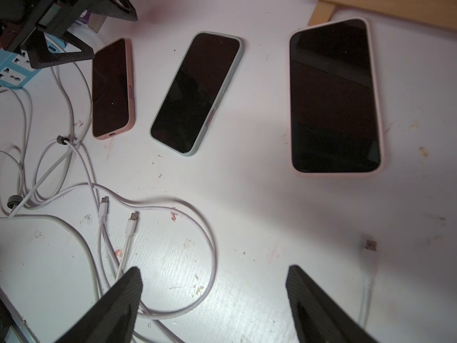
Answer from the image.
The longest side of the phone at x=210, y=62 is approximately 15 cm.
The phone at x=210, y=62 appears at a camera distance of 25 cm.
